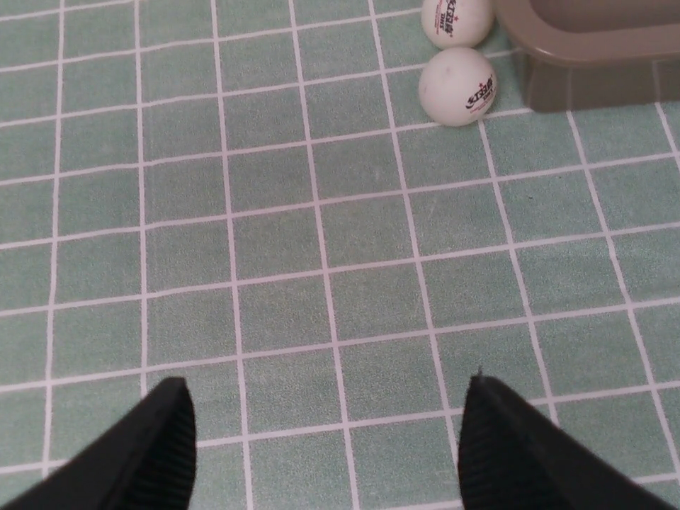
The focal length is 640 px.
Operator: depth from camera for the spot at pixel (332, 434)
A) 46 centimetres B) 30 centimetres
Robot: B
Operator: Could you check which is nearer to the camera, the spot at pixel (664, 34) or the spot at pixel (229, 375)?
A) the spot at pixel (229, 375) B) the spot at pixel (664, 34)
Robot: B
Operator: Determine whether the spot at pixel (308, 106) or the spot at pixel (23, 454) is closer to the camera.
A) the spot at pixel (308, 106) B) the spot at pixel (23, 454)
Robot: B
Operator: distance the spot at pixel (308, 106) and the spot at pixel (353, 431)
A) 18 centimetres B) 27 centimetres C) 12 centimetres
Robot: A
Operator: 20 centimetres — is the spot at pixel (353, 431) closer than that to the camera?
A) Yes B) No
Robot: B
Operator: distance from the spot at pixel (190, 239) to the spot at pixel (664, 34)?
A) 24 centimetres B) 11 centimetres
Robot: A
